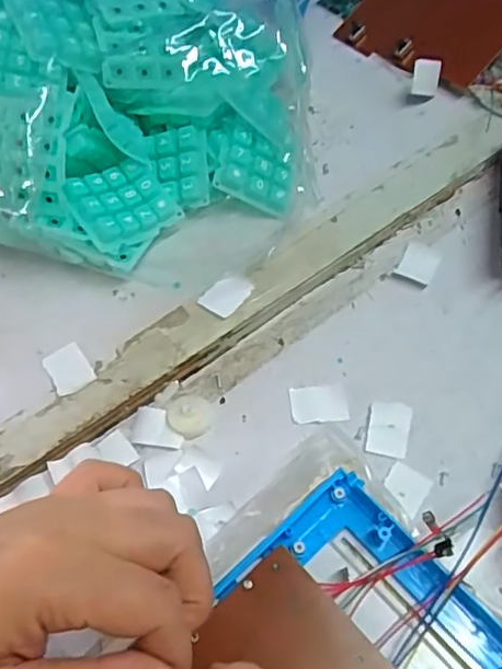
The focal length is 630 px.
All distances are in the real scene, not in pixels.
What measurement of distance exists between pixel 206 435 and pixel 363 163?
0.654 feet

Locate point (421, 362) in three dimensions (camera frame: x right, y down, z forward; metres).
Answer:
(0.092, 0.016, 0.343)

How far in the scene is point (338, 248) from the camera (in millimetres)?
369

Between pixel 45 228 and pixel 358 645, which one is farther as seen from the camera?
pixel 45 228

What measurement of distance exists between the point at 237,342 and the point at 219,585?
0.142 m

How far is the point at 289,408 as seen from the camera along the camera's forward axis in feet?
1.101

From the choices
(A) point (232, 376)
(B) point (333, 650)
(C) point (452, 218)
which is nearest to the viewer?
(B) point (333, 650)

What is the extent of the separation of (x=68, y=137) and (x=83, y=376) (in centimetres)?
12.6

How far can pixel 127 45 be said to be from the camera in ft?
1.186

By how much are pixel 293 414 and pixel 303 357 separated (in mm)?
34

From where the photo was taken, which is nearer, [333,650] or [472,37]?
[333,650]

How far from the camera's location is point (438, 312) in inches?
14.11

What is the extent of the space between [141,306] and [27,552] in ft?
0.586

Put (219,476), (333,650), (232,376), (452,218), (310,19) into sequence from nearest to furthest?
(333,650), (219,476), (232,376), (452,218), (310,19)

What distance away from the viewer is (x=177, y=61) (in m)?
0.371

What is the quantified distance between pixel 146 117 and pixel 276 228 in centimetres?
10.7

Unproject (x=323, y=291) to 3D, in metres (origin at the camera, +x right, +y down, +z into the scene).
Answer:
(0.043, -0.025, 0.370)

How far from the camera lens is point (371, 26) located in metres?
0.450

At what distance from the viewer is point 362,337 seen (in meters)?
0.354

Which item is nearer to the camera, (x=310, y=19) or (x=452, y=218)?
(x=452, y=218)

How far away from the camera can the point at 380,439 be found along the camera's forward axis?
0.323m

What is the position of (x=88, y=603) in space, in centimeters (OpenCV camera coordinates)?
(-5.1, 8.5, 19.9)

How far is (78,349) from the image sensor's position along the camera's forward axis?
1.139ft
